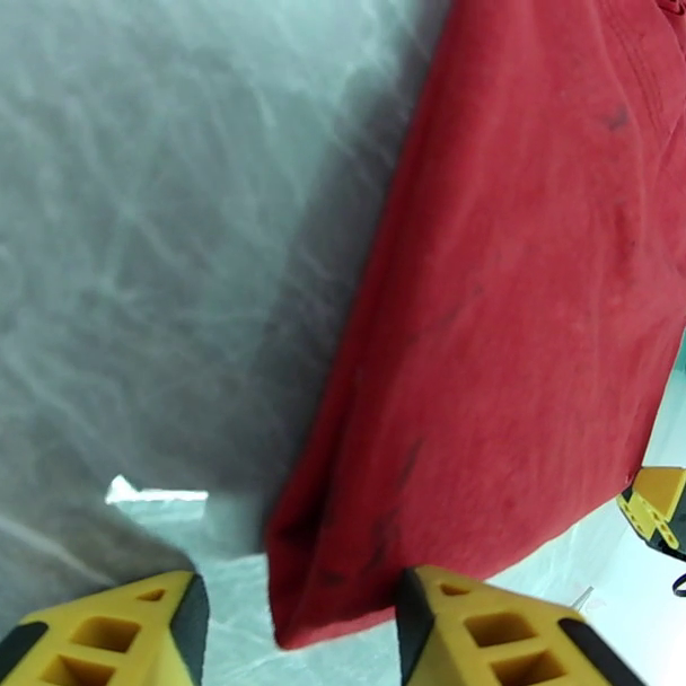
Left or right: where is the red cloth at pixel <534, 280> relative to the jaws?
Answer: right
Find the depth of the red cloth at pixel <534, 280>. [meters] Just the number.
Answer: 0.102
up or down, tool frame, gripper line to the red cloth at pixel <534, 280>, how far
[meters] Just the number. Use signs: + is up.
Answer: 0.053
